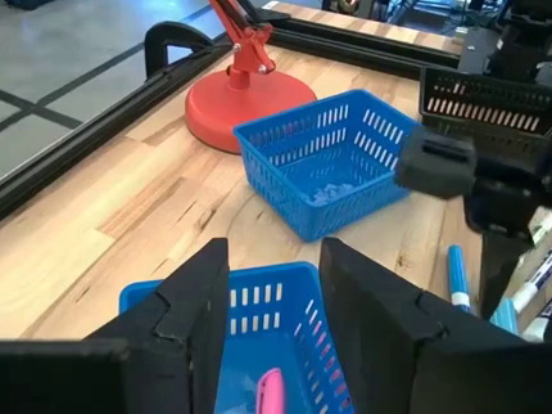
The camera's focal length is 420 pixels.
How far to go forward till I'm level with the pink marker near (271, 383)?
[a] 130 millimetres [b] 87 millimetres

[b]

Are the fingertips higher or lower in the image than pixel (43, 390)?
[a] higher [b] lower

[a]

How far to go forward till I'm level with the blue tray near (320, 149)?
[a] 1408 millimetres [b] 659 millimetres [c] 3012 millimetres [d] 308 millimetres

[d]

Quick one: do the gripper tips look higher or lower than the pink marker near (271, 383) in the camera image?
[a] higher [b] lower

[a]

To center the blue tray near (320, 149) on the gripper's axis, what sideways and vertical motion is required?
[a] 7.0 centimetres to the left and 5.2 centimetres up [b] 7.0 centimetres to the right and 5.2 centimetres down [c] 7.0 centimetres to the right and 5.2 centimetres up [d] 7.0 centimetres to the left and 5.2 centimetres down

[b]

